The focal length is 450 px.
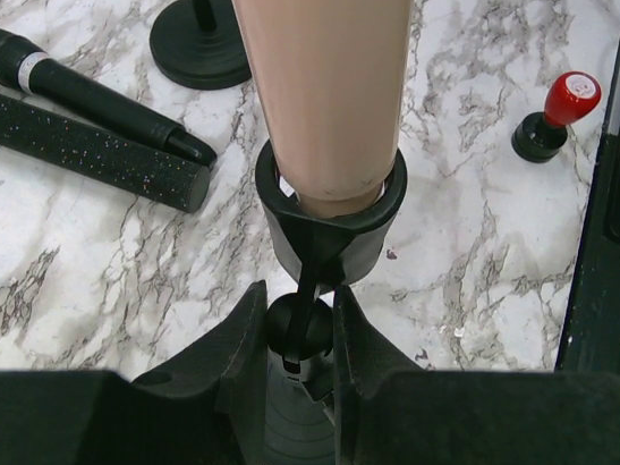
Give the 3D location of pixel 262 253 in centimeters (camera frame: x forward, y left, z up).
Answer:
(34.6, 3.7, -1.6)

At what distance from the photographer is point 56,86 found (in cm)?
36.8

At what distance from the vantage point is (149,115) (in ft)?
1.187

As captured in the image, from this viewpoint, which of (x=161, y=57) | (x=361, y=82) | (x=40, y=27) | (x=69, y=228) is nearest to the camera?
(x=361, y=82)

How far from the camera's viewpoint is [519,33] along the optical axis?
452 mm

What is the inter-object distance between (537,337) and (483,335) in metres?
0.041

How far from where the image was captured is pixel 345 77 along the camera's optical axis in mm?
84

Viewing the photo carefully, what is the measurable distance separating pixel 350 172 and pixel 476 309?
0.857 feet

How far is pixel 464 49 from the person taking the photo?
0.441 m

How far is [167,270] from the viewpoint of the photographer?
1.110 feet

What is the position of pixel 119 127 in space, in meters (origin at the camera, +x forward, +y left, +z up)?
(0.362, 0.153, 0.084)

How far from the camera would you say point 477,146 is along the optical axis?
392 millimetres

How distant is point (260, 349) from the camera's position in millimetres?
90

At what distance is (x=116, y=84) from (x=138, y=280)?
194mm

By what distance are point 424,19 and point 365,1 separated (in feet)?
1.440

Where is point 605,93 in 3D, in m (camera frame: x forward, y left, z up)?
(0.423, -0.289, 0.136)

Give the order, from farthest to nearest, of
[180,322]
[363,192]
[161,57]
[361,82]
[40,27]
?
[40,27]
[161,57]
[180,322]
[363,192]
[361,82]

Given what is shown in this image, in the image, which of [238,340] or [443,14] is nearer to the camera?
[238,340]

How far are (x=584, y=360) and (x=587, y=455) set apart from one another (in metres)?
0.347

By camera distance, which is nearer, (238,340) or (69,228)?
(238,340)

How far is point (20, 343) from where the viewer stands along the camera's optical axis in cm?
31.3

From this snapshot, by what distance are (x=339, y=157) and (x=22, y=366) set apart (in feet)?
1.015
